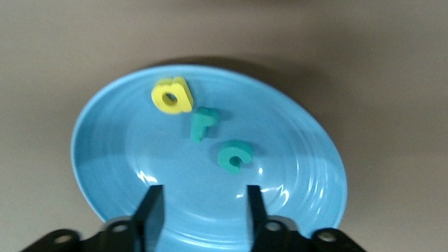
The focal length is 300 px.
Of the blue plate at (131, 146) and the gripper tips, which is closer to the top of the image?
The blue plate at (131, 146).
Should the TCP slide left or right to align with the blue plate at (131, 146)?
Left.
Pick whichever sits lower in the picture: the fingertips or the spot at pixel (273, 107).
The fingertips.
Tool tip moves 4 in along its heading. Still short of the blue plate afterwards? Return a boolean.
False
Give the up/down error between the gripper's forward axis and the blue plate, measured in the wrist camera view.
Up: 0.4 in.
